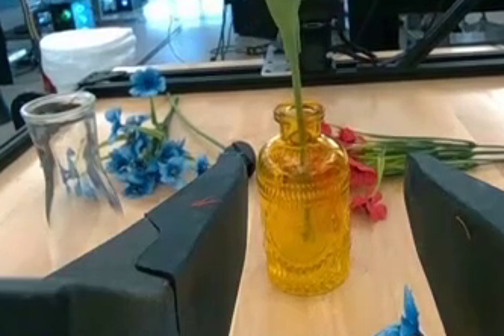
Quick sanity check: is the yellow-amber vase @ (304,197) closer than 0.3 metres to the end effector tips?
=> yes
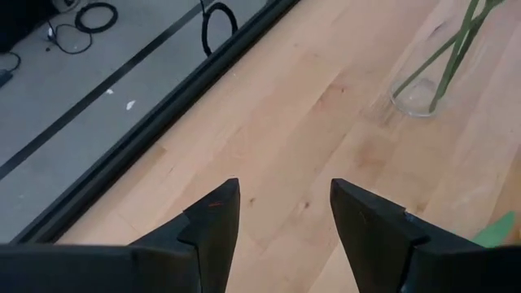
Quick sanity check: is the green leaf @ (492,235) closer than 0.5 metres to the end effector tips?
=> yes
